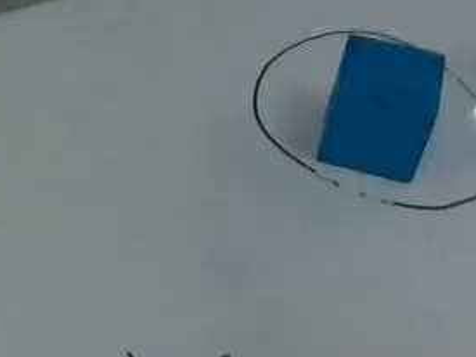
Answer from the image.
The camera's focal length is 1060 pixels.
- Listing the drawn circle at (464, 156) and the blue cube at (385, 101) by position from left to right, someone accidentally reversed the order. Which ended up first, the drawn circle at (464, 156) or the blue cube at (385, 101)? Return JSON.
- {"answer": "the drawn circle"}
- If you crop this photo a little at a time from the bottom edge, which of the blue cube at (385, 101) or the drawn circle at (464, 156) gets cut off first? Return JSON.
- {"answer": "the drawn circle"}
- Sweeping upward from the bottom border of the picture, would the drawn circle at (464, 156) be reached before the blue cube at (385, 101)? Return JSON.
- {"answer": "yes"}
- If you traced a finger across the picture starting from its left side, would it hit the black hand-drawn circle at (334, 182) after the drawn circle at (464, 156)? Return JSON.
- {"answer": "no"}
